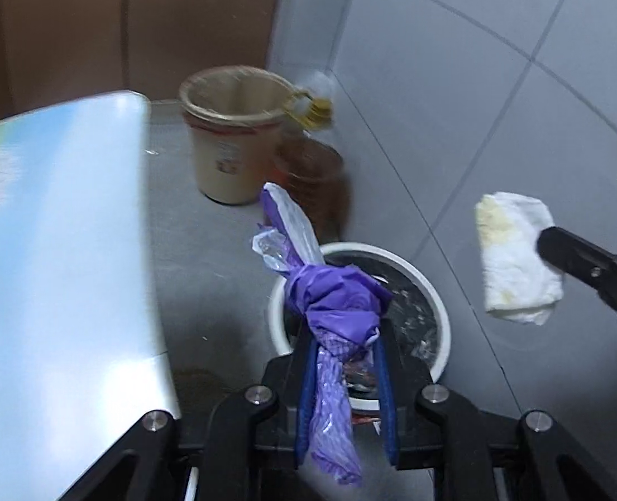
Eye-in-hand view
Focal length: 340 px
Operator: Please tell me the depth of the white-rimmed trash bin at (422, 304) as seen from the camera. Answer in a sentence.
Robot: The photo places the white-rimmed trash bin at (422, 304) at a depth of 48.6 cm.
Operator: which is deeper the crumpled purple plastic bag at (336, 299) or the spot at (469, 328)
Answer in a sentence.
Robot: Of the crumpled purple plastic bag at (336, 299) and the spot at (469, 328), the more remote from the camera is the spot at (469, 328).
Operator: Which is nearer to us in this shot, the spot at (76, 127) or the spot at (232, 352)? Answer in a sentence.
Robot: In the depth comparison of the spot at (76, 127) and the spot at (232, 352), the closer one is the spot at (76, 127).
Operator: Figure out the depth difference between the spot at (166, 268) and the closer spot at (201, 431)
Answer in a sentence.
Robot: The difference in camera distance, the spot at (166, 268) minus the spot at (201, 431), is 65.6 cm.
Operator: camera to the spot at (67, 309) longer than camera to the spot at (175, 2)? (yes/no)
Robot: No
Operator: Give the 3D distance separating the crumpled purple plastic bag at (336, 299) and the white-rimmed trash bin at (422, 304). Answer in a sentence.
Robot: Taking depth into account, the crumpled purple plastic bag at (336, 299) and the white-rimmed trash bin at (422, 304) are 41.3 cm apart.
